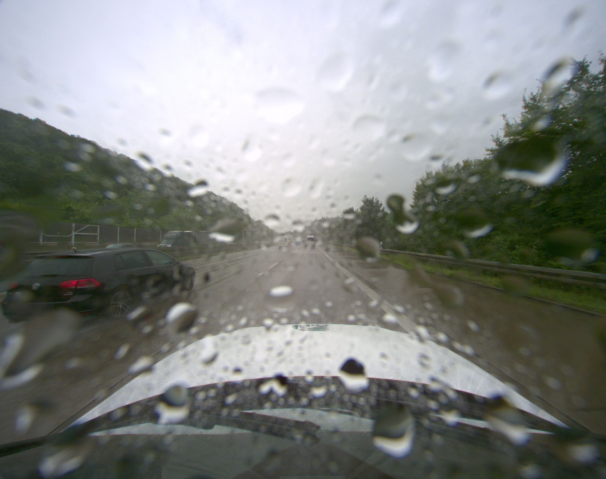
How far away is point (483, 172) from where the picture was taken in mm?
12931

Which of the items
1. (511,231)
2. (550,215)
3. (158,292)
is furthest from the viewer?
(511,231)

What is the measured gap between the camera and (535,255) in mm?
9439

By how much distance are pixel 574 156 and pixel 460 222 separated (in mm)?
6664

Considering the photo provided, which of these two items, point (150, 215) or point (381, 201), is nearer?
point (381, 201)

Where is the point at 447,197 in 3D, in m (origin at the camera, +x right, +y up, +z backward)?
(10.29, 2.90, -16.60)

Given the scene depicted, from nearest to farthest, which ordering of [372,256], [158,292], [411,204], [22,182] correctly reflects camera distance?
[158,292], [372,256], [411,204], [22,182]

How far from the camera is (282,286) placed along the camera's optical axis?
7.36 metres

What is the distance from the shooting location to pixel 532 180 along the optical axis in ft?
34.3

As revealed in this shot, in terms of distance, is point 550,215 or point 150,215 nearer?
point 550,215

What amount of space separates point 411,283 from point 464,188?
34.3 feet

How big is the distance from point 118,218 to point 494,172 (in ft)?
213

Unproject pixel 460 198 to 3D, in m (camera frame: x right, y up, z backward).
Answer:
(9.65, 2.44, -14.26)

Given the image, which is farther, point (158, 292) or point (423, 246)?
point (423, 246)

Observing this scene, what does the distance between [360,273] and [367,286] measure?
3.06 metres

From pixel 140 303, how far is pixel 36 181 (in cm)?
9460

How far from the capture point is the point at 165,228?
184 ft

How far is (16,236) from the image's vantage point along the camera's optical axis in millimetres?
27921

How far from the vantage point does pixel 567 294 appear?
5407 mm

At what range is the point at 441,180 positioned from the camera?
1603 cm

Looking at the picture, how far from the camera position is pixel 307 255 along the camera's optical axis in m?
50.0

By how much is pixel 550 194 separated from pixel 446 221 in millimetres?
5549

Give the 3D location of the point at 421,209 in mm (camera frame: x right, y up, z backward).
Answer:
(9841, 2475, -19602)
